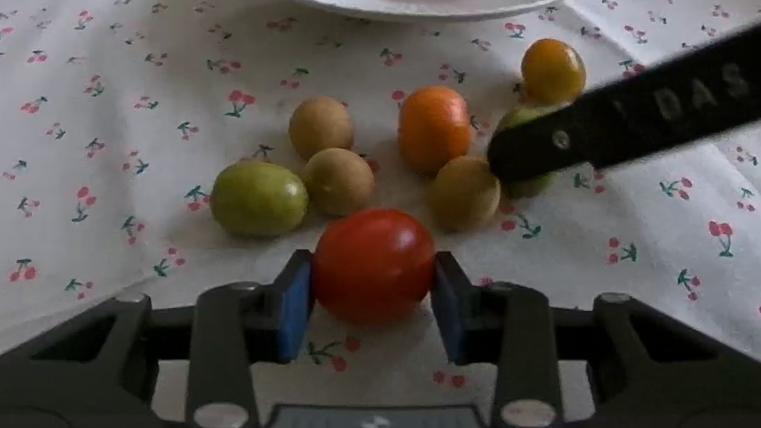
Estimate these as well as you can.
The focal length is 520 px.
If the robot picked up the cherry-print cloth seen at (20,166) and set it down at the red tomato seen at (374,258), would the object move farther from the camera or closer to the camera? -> Closer
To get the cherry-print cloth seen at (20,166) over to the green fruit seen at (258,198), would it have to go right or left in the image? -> Right
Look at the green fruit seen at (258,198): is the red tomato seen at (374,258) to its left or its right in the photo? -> Right
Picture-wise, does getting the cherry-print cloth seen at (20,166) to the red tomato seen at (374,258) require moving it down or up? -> Down
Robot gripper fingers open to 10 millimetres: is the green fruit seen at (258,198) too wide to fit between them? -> Yes
